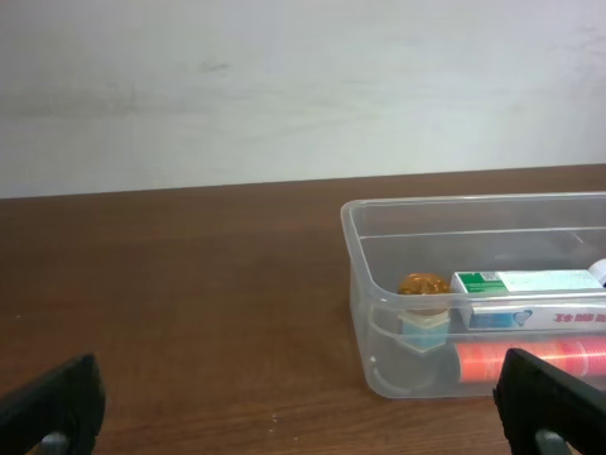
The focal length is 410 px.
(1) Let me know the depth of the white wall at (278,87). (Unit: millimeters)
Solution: I'd say 568 mm.
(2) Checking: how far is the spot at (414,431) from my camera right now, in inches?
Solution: 10.4 in or so.
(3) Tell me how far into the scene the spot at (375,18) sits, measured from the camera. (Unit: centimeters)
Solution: Its depth is about 54.0 cm.
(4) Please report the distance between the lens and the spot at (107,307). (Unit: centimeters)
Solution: That's 37.8 cm.
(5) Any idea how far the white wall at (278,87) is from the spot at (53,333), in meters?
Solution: Roughly 0.400 m in a straight line.
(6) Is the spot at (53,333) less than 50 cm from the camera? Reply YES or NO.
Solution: YES
